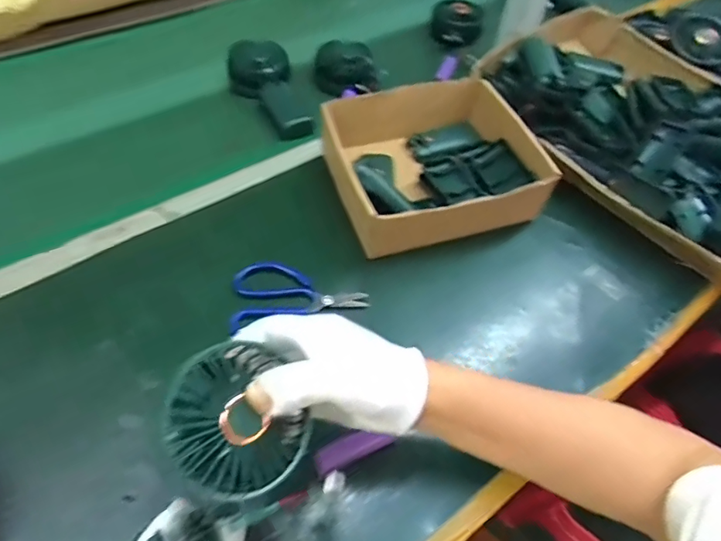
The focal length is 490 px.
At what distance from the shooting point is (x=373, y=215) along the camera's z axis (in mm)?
460

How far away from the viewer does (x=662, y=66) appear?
705 millimetres

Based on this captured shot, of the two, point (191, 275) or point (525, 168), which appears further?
point (525, 168)

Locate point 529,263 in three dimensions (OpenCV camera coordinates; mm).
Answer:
(177, -8, 513)

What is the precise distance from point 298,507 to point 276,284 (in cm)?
20.2

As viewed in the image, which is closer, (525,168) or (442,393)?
(442,393)

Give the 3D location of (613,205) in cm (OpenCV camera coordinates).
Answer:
(29.3, -7.6, 56.6)

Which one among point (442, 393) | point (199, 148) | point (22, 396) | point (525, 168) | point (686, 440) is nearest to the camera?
point (442, 393)

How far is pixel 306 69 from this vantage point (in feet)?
2.26

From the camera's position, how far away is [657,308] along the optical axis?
0.50 m

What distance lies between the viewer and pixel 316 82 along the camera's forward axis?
687mm

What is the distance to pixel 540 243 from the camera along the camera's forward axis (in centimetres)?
52.7

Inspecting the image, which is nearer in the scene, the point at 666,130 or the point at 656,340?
the point at 656,340

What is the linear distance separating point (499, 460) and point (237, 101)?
53.9 centimetres

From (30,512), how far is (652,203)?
2.183ft

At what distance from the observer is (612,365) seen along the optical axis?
18.65 inches

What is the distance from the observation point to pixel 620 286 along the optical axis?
0.51m

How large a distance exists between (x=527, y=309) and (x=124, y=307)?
39.7 cm

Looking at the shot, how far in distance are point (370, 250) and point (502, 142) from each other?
21.7 centimetres

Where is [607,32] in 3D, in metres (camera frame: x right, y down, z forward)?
(0.385, -0.371, 0.763)

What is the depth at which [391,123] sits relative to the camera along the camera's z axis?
0.57 m

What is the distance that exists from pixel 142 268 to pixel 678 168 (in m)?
0.60

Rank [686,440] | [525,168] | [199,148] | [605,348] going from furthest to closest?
1. [199,148]
2. [525,168]
3. [605,348]
4. [686,440]
